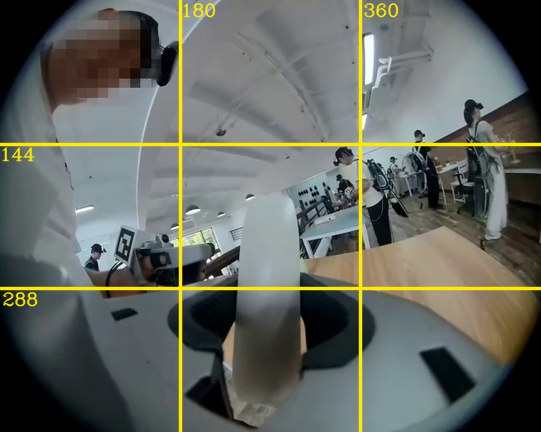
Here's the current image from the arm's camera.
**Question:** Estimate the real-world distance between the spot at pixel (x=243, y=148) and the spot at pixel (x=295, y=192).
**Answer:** About 3.73m

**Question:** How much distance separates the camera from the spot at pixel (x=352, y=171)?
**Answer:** About 1.42m

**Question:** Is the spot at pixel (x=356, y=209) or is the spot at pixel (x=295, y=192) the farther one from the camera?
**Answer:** The spot at pixel (x=295, y=192)

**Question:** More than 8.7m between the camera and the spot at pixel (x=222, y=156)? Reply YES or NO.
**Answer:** NO

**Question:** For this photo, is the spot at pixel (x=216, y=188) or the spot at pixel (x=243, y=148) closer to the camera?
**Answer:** The spot at pixel (x=243, y=148)

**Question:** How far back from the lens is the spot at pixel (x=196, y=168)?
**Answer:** About 4.28m

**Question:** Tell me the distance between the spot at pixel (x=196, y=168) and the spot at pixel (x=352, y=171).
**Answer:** About 4.93m

